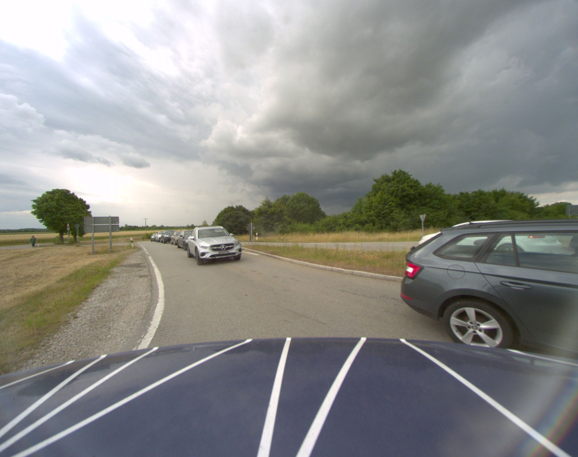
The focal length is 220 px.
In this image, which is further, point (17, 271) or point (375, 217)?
point (375, 217)

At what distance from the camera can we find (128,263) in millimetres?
11720

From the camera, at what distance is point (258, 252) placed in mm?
12573

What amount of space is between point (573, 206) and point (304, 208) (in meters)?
55.9

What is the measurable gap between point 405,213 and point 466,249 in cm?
3279

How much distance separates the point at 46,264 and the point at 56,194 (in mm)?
28606

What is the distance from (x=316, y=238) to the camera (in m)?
24.7

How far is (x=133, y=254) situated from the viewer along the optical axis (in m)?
15.9

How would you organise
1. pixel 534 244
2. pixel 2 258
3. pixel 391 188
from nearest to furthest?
1. pixel 534 244
2. pixel 2 258
3. pixel 391 188

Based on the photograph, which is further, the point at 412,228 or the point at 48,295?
the point at 412,228

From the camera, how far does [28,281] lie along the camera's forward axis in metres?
8.43

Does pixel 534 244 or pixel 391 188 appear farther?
pixel 391 188

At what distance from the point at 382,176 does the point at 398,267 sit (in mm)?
32308

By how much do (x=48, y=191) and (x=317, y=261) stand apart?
4430 cm

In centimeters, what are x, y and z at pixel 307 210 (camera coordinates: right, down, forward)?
(328, -318, 3868)

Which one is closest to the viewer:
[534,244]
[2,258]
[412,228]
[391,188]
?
[534,244]

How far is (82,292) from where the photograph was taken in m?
6.12

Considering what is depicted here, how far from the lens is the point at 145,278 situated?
8.17 meters

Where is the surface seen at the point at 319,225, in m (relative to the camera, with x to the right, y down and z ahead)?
(4.82, -0.42, 34.76)

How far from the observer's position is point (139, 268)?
10740 millimetres

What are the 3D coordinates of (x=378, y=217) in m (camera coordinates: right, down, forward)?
(12.94, -1.62, 31.93)

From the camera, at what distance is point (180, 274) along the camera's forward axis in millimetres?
8425

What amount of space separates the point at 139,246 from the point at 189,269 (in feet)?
58.7
